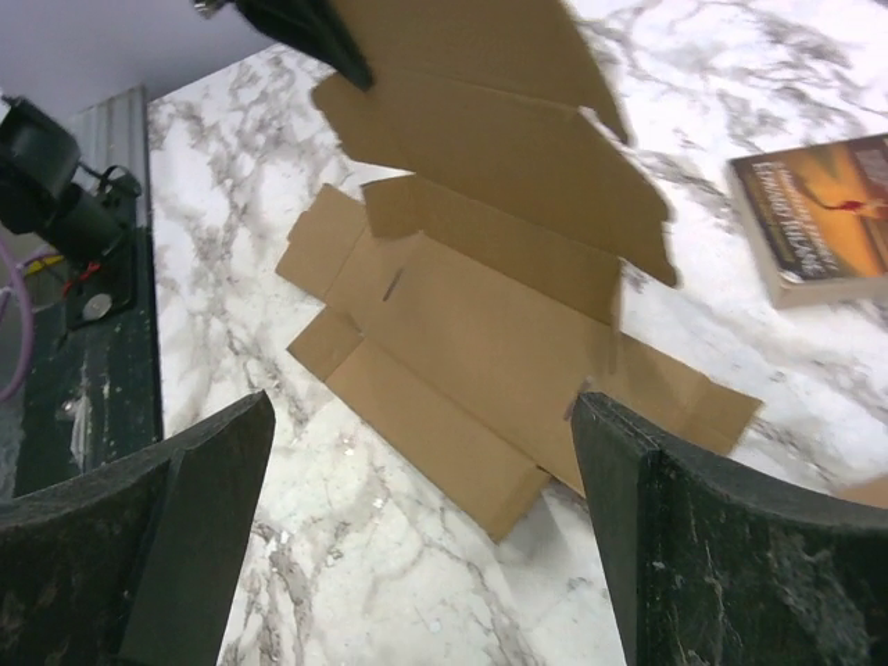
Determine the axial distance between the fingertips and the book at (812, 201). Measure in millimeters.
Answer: Roughly 223 mm.
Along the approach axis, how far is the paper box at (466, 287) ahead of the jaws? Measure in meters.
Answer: Roughly 0.191 m ahead of the tips.
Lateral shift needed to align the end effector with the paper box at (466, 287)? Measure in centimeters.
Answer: Should be 2.4 cm right.
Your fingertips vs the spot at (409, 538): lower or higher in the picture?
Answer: The fingertips are higher in the picture.
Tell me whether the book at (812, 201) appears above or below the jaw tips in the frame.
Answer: In the frame, the book at (812, 201) is above the jaw tips.
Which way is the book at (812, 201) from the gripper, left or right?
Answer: right
